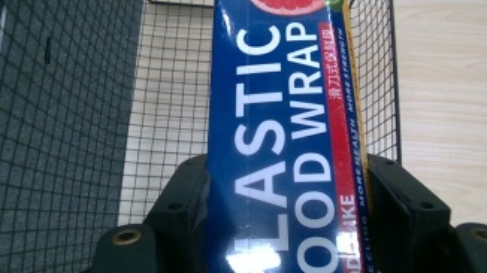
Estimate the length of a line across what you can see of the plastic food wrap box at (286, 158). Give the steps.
True size ≈ 4.1 cm
Opposite edges: (208, 158), (357, 158)
Size in the image = 357 - 208 = 149 px
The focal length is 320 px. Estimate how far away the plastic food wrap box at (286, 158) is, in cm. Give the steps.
Depth = focal length × true size / size in the image = 320 × 4.1 / 149 = 8.8 cm
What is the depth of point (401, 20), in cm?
41.4
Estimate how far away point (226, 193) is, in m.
0.087
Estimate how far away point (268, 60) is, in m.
0.100
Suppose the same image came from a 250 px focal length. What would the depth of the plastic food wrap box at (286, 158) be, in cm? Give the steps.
Depth = focal length × true size / size in the image = 250 × 4.1 / 149 = 6.9 cm
